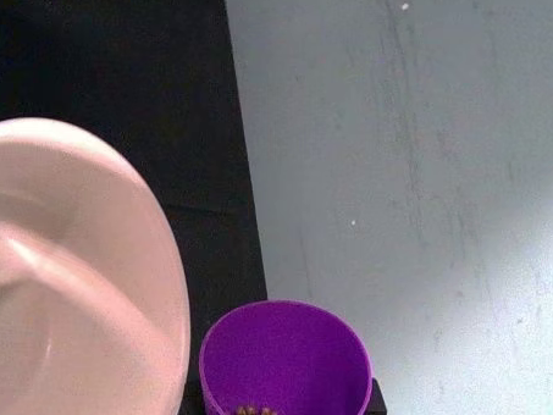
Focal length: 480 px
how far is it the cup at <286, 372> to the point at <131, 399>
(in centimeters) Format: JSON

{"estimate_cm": 7.3}

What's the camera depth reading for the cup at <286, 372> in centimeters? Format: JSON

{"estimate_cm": 16.9}

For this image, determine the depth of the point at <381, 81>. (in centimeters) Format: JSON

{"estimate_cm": 77.2}

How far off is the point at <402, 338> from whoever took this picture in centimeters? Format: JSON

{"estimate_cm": 73.0}

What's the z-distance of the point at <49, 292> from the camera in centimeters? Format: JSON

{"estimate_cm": 22.1}

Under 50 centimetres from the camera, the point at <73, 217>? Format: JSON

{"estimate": true}

